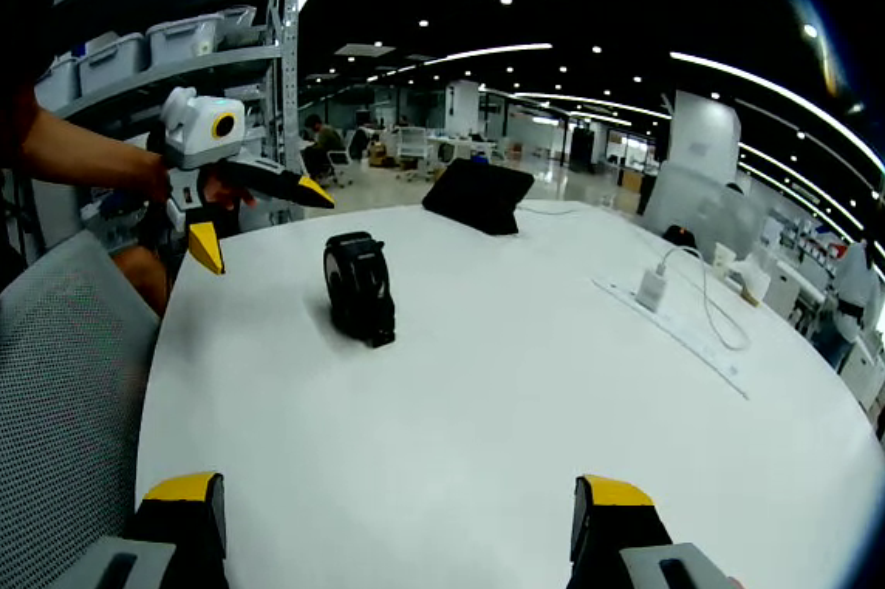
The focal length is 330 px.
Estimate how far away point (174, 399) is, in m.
0.228
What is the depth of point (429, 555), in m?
0.146
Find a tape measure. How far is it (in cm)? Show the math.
Pixel: (361, 286)
Endpoints: (349, 232), (367, 344)
Size in the image = √((367 − 349)² + (344 − 232)²) = 113 px
Physical size ≈ 10.6 cm
Depth = focal length × physical size / size in the image = 330 × 10.6 / 113 = 31.0 cm
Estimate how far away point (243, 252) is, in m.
0.493
